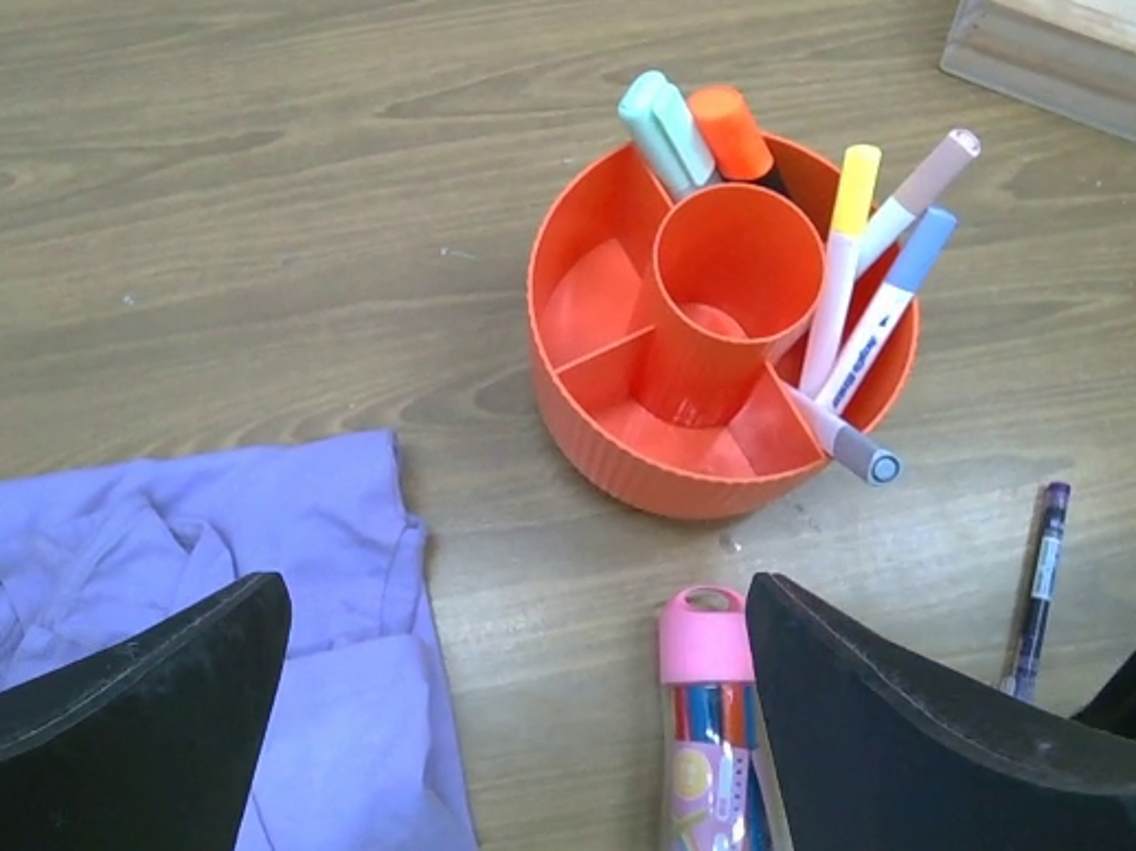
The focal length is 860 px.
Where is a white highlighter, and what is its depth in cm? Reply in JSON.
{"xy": [933, 233], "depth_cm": 31.0}
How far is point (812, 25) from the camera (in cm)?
47.3
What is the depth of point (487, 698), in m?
0.377
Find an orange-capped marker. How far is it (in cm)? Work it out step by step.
Location: (718, 108)
Endpoints: (715, 157), (762, 134)
Size in pixels = sqrt((762 - 715)^2 + (157 - 134)^2) = 52 px
Real size ≈ 1.9 cm
Depth = focal length * real size / size in pixels = 860 * 1.9 / 52 = 31.4 cm
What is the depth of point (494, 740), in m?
0.373
